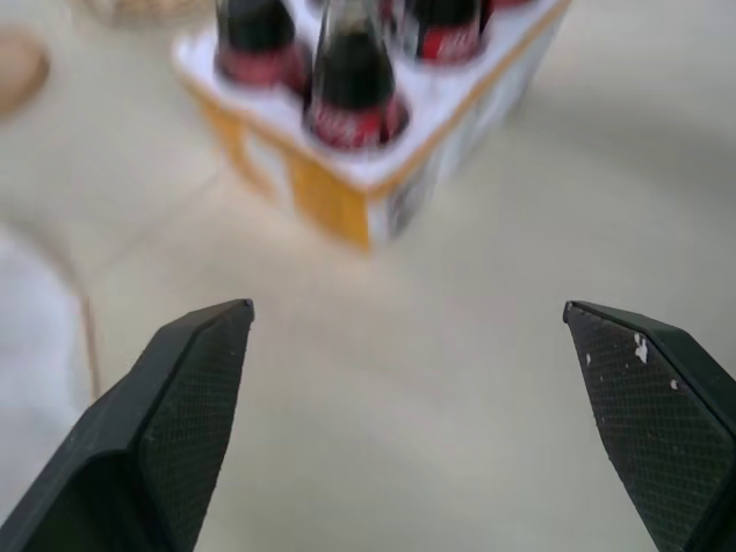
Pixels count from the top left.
- For my depth test, please say which of pixel (707, 517) and pixel (284, 132) is the farther object.
- Pixel (284, 132)
- What's the as-the-crow-flies distance from pixel (284, 132) to pixel (312, 204)? No need to be exact.
- 63 mm
- Please estimate how far pixel (93, 307) lies from pixel (625, 370). No need to be exact.
- 340 mm
- How far into the scene is pixel (632, 320), counting from the camera? No need to be exact.
- 83 mm
- Which is at a greater distance from the camera, pixel (625, 370) or pixel (93, 307)?
- Pixel (93, 307)
- What distance separates pixel (312, 204) from the camera? No need to be exact.
- 318 mm
- Please tell me the depth of pixel (497, 67) as seen from the camera. No need to be exact.
- 291 mm
